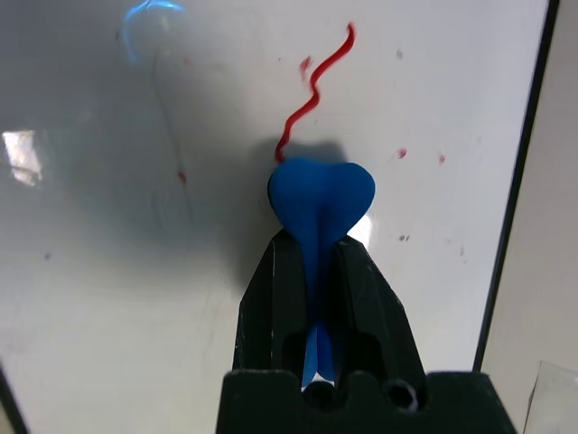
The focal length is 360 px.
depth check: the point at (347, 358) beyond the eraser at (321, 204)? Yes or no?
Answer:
no
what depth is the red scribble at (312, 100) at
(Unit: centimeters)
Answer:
11.3 centimeters
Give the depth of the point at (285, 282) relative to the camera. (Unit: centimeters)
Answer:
9.2 centimeters
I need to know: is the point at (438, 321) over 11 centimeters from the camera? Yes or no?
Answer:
yes
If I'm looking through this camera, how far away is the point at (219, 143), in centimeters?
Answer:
11.2 centimeters
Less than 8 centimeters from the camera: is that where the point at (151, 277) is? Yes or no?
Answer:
no
